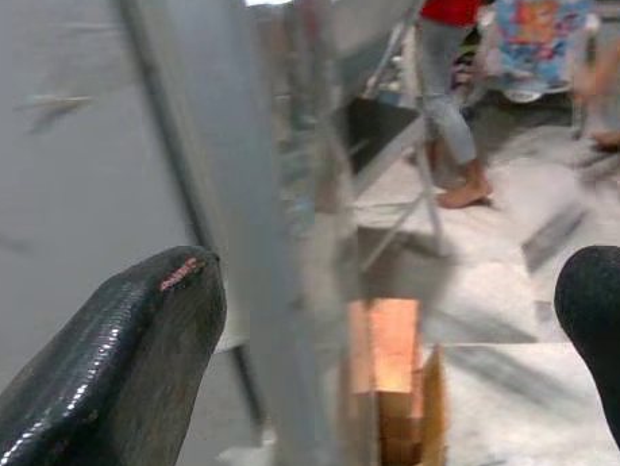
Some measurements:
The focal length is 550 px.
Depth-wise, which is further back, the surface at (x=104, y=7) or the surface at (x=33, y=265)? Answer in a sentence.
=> The more distant is the surface at (x=33, y=265).
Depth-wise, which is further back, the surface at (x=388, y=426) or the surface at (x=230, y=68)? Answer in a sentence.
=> The more distant is the surface at (x=388, y=426).
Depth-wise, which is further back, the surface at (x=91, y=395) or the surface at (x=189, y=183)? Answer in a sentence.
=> The more distant is the surface at (x=189, y=183).
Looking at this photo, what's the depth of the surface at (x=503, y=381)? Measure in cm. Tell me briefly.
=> Approximately 99.9 cm.
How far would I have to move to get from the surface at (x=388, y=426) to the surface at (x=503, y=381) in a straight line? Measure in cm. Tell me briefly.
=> Just about 29.3 cm.
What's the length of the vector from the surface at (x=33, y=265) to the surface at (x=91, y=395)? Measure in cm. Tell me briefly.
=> Roughly 23.8 cm in a straight line.
